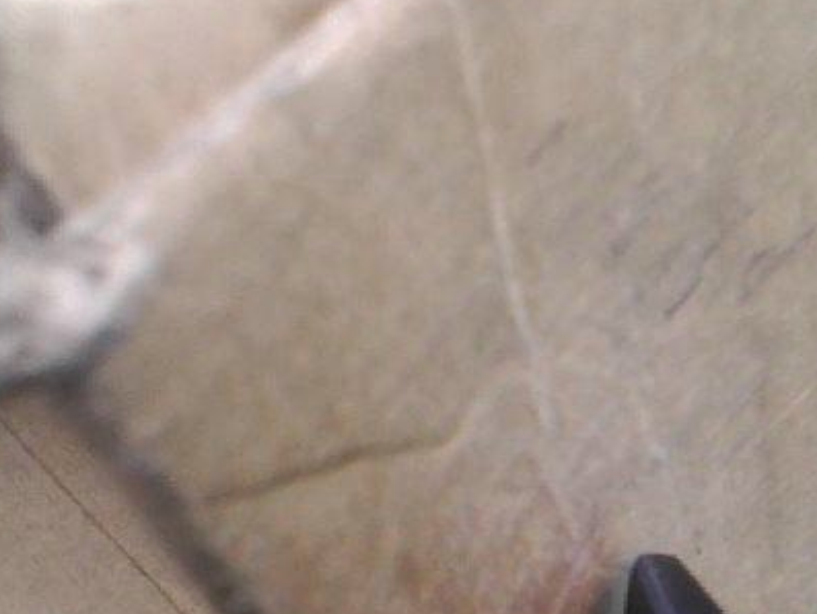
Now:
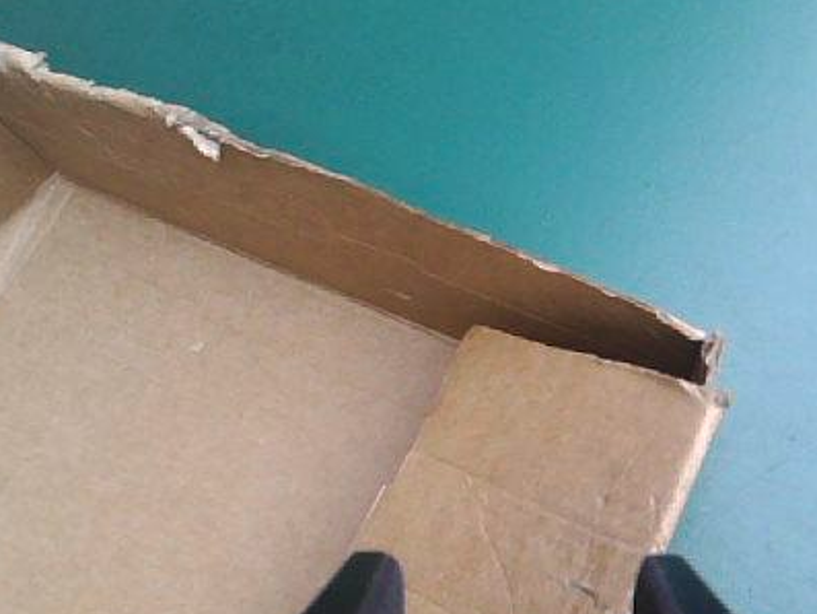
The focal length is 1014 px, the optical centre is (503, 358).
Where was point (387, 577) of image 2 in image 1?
on the gripper
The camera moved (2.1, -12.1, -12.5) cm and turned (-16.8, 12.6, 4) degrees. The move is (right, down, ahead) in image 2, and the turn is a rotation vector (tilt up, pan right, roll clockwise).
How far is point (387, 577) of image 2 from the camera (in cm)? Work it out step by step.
In image 1: it moves with the camera, so can't triangulate
Estimated depth ≈ 11.0 cm
